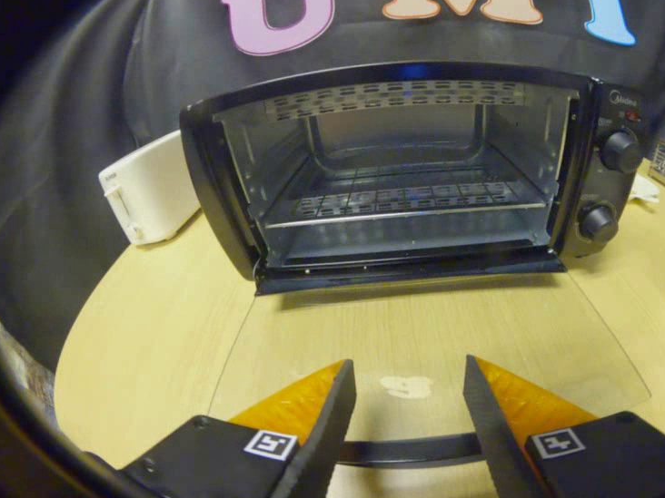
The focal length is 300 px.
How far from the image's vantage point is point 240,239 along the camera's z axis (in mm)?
241

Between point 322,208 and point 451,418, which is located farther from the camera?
point 322,208

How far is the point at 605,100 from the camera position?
105mm

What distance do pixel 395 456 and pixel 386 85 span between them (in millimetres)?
241

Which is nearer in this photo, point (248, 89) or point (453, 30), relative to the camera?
point (248, 89)

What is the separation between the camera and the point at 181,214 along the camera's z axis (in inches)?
18.04

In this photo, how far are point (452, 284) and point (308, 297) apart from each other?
13.2 cm

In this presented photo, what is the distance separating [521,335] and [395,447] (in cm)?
12.8

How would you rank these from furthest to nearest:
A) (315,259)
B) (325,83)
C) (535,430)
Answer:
(315,259) > (325,83) > (535,430)

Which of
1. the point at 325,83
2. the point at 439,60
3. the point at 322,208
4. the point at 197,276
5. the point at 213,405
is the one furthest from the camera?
the point at 197,276

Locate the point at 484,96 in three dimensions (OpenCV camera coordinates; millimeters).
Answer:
(88, -113, 147)

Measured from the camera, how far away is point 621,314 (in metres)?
0.149

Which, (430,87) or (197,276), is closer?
(430,87)

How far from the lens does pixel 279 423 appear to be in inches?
3.53

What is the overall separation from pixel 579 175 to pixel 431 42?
0.531 meters

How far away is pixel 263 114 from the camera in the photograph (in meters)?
0.180

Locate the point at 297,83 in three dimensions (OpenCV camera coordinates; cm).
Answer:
(-2.9, -11.2, 15.2)

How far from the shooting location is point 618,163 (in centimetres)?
11.8

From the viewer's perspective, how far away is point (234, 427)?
0.254 feet

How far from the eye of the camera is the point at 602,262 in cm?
20.6

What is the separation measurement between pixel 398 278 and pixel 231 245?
14.3 cm

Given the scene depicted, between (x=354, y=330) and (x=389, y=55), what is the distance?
0.605m

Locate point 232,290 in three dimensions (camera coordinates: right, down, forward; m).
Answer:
(-0.110, 0.049, 0.304)
